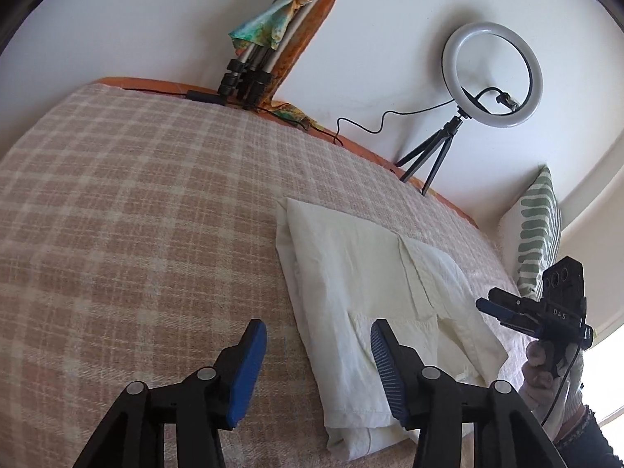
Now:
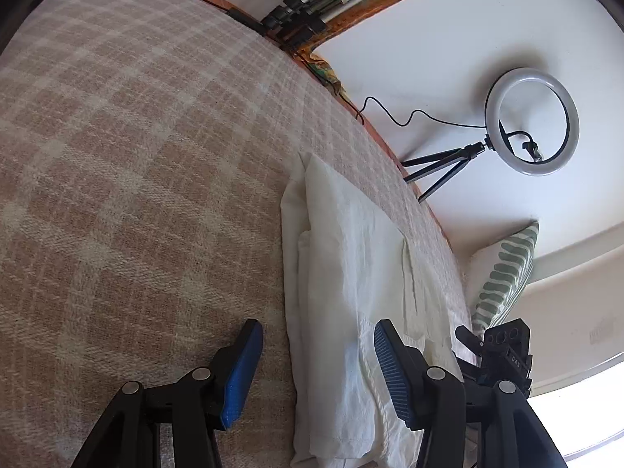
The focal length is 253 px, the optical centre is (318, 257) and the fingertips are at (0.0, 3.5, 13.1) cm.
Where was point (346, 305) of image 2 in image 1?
[333, 306]
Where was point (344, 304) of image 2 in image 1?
[333, 310]
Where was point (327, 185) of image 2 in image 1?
[302, 220]
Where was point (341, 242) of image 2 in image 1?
[320, 262]
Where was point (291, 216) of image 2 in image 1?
[285, 253]
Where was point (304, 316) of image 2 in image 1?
[307, 324]
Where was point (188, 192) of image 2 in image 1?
[201, 260]
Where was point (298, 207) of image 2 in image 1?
[289, 244]
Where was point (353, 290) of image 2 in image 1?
[341, 296]
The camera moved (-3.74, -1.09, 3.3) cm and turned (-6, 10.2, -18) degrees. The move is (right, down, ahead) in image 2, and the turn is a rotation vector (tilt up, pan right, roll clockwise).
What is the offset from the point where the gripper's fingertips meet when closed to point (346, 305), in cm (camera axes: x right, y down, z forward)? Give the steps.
Same point in image 1: (333, 306)
Lens distortion: small
With the camera's turn undone = (333, 306) rotated by (6, -10.2, 18) degrees = (277, 275)
Shift in x = 277 - 346 = -69 px
Pixels from centre = 277 - 318 = -41 px
Depth = (focal length * move right - pixels from centre * move ahead) / shift = (253 * (-3.74) - (-41) * 3.3) / (-69) = (-946.22 - (-135.3)) / (-69) = -810.92 / (-69) = 11.8 cm
Right of the camera = (x - centre x) * depth / focal length = (346 - 318) * 11.8 / 253 = 1.3 cm
Down from the camera = (y - centre y) * depth / focal length = (305 - 257) * 11.8 / 253 = 2.2 cm
Offset = (right, down, depth) - fingertips = (1.3, 2.2, 11.8) - (0.0, 3.5, 13.1) = (1.3, -1.3, -1.3) cm
Between the fingers? maybe
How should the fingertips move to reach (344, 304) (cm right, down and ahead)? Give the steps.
Same point in image 1: (333, 310)
Lens distortion: small
With the camera's turn undone = (333, 310) rotated by (6, -10.2, 18) degrees = (276, 279)
Shift in x = 276 - 344 = -68 px
Pixels from centre = 276 - 318 = -42 px
Depth = (focal length * move right - pixels from centre * move ahead) / shift = (253 * (-3.74) - (-42) * 3.3) / (-68) = (-946.22 - (-138.6)) / (-68) = -807.62 / (-68) = 11.9 cm
Right of the camera = (x - centre x) * depth / focal length = (344 - 318) * 11.9 / 253 = 1.2 cm
Down from the camera = (y - centre y) * depth / focal length = (304 - 257) * 11.9 / 253 = 2.2 cm
Offset = (right, down, depth) - fingertips = (1.2, 2.2, 11.9) - (0.0, 3.5, 13.1) = (1.2, -1.3, -1.2) cm
Between the fingers? maybe
